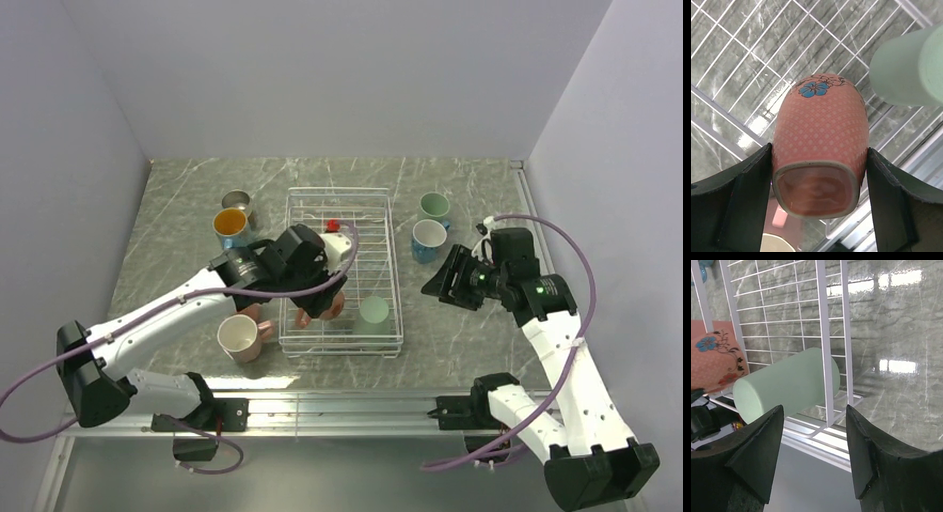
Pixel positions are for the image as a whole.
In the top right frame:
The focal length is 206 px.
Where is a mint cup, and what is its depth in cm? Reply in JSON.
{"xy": [935, 63], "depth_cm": 14.3}
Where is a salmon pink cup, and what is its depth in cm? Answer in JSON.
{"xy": [820, 137], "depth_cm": 11.4}
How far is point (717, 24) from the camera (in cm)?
29.9
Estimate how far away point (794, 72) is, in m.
0.313
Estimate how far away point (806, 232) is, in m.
0.365
